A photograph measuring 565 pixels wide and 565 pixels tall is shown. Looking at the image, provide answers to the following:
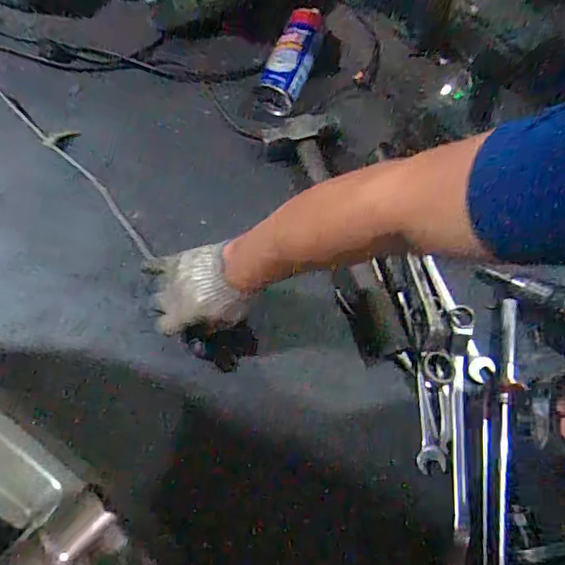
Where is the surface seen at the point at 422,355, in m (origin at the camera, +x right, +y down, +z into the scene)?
(0.185, 0.096, 0.710)

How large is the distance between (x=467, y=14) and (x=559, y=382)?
44.9cm

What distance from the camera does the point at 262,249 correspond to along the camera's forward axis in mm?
652

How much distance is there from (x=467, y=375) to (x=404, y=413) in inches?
3.79

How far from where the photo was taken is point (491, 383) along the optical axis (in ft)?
2.289

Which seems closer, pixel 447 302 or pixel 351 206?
pixel 351 206

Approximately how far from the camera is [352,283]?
0.693m

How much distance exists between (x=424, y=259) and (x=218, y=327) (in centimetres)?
27.6

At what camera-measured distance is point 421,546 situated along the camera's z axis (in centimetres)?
63.8

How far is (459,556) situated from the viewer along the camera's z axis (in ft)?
2.056

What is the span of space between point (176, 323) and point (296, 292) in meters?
0.157

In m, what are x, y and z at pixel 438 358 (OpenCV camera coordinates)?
(0.206, 0.101, 0.709)

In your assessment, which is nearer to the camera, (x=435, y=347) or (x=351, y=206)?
(x=351, y=206)

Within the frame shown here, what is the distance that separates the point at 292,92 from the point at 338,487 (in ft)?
1.839

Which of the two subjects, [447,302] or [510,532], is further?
[447,302]

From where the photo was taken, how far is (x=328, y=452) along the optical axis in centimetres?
69.3

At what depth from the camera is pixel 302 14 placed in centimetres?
65.3

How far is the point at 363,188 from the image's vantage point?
2.079 ft

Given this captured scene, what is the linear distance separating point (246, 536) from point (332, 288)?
1.056 feet

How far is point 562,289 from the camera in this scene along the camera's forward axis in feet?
2.265

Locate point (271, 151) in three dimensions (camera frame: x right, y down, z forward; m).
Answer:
(-0.017, -0.196, 0.810)
